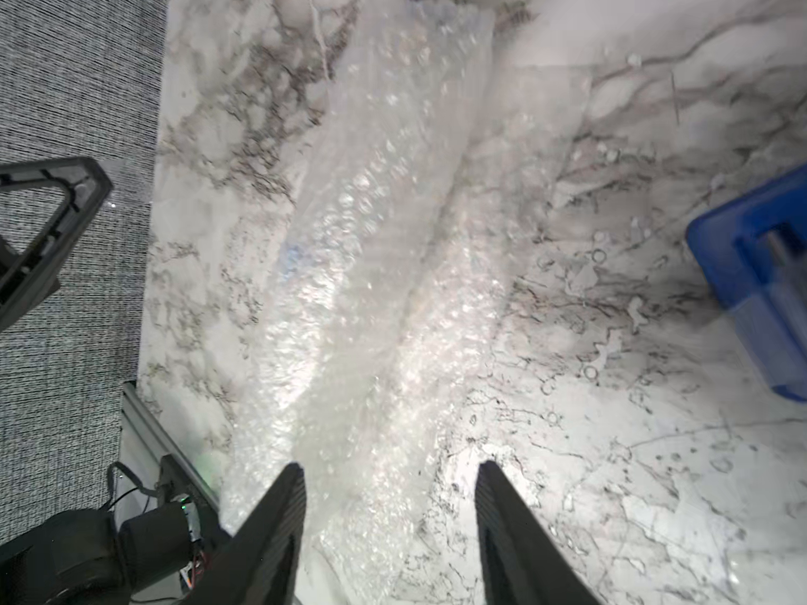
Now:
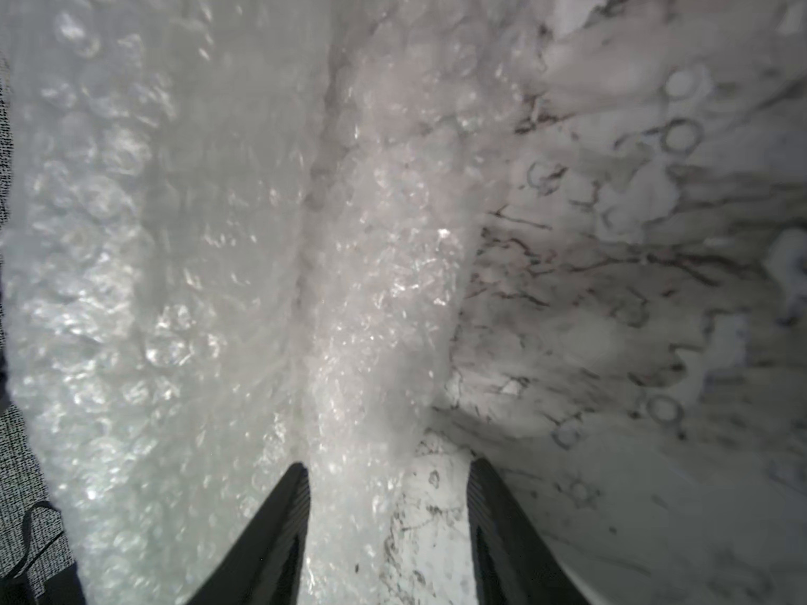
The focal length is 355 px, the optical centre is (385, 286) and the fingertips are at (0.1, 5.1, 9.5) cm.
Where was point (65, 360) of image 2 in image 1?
[309, 314]
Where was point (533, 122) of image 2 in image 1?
[541, 239]
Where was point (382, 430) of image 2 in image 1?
[443, 390]
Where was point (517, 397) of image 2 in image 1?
[524, 368]
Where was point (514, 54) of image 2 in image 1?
[535, 210]
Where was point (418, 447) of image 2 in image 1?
[465, 401]
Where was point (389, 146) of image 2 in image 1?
[472, 238]
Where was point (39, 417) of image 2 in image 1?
[281, 342]
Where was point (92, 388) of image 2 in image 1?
[314, 331]
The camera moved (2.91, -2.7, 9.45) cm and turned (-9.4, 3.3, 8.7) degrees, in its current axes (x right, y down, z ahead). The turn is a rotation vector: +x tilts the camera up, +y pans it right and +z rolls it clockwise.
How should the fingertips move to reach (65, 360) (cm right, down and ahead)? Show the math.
Match in image 1: (309, 314)
Lens distortion: small
Corrected for the turn = (309, 314) rotated by (9.4, -3.3, -8.7) degrees = (288, 269)
Disparity in x = 288 - 65 = 223 px
Pixels from centre = 288 - 385 = -97 px
Depth = (focal length * move right - pixels from centre * move ahead) / disparity = (355 * 2.91 - (-97) * 9.45) / 223 = (1033.05 - (-916.65)) / 223 = 1949.7 / 223 = 8.7 cm
Right of the camera = (x - centre x) * depth / focal length = (65 - 385) * 8.7 / 355 = -7.8 cm
Down from the camera = (y - centre y) * depth / focal length = (360 - 286) * 8.7 / 355 = 1.8 cm
Offset = (right, down, depth) - fingertips = (-7.8, 1.8, 8.7) - (0.1, 5.1, 9.5) = (-7.9, -3.3, -0.8) cm
Between the fingers? no
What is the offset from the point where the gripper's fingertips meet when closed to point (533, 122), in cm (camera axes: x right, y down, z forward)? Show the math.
Match in image 1: (541, 239)
Lens distortion: small
Corrected for the turn = (541, 239) rotated by (9.4, -3.3, -8.7) degrees = (510, 158)
Disparity in y = 158 - 122 = 36 px
Pixels from centre = 158 - 286 = -128 px
Depth = (focal length * move down - pixels from centre * move ahead) / disparity = (355 * (-2.7) - (-128) * 9.45) / 36 = (-958.5 - (-1209.6)) / 36 = 251.1 / 36 = 7.0 cm
Right of the camera ~ 2.9 cm
Down from the camera ~ -3.0 cm
Offset = (right, down, depth) - fingertips = (2.9, -3.0, 7.0) - (0.1, 5.1, 9.5) = (2.8, -8.1, -2.5) cm
Between the fingers? no
